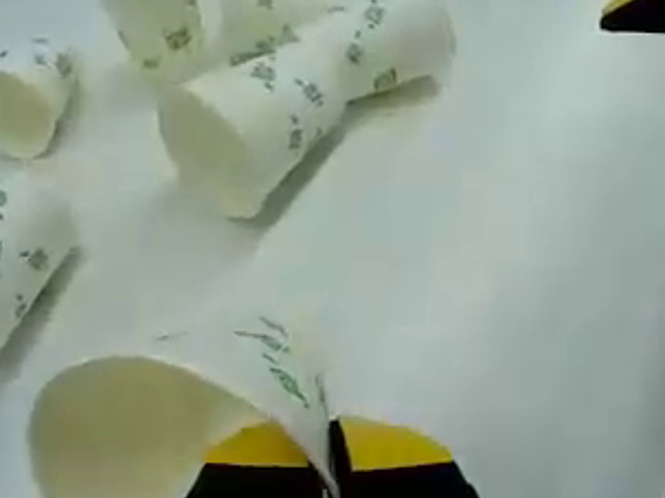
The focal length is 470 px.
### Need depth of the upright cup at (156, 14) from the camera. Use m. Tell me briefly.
From the viewpoint of this photo, the upright cup at (156, 14) is 0.254 m away.

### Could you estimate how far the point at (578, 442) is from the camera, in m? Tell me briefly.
In this image, the depth of the point at (578, 442) is roughly 0.172 m.

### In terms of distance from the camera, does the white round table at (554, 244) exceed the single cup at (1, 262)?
yes

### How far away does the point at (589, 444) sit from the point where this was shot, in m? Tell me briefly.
The range from the camera to the point at (589, 444) is 0.170 m.

